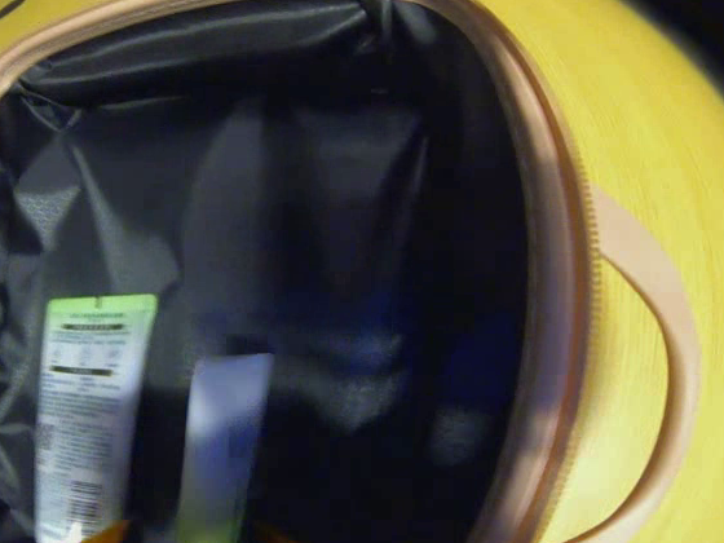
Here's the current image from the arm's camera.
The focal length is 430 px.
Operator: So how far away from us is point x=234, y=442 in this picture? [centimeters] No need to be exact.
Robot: 10 cm
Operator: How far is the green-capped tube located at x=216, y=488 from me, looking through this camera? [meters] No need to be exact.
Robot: 0.10 m
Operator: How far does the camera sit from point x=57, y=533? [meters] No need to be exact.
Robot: 0.09 m
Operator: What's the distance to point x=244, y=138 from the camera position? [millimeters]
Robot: 163 mm
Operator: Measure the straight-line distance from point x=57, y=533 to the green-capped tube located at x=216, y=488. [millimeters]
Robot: 79 mm
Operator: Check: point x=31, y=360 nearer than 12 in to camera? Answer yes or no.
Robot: Yes
